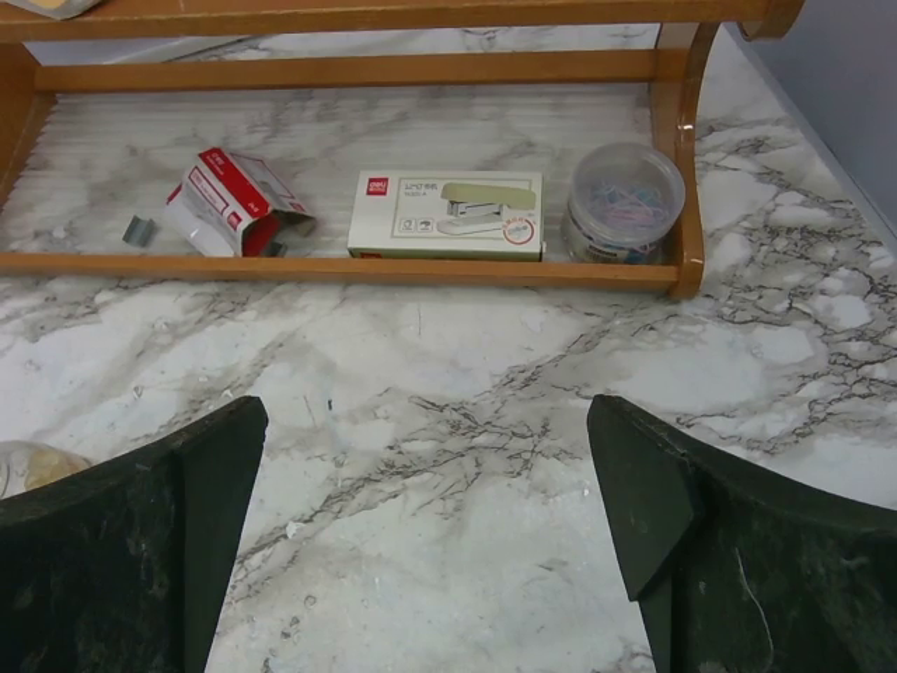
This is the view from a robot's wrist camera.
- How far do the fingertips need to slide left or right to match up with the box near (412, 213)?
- left: 0.5 inches
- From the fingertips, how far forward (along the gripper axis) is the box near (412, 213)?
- 7.0 inches
